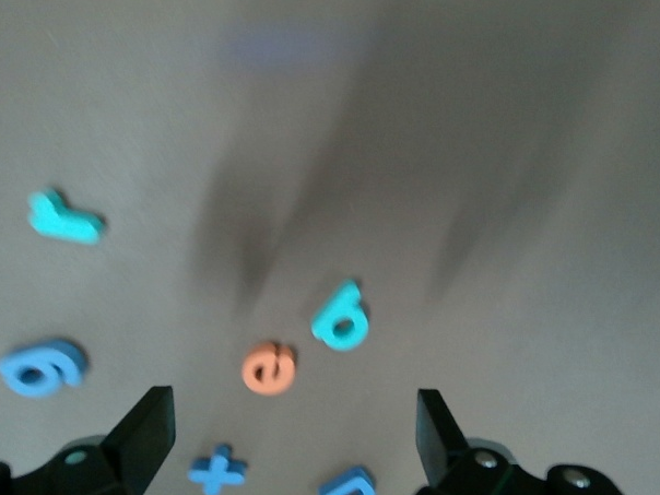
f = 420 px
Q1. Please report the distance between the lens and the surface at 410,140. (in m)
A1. I'd say 0.188 metres.

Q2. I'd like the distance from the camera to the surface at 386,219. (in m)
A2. It's roughly 0.200 metres from the lens.

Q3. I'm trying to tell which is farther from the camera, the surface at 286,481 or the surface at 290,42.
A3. It would be the surface at 286,481.

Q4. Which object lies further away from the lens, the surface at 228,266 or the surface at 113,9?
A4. The surface at 228,266 is farther.

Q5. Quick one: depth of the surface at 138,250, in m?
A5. That's 0.190 metres.

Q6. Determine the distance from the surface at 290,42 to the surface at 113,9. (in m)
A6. I get 0.067 metres.

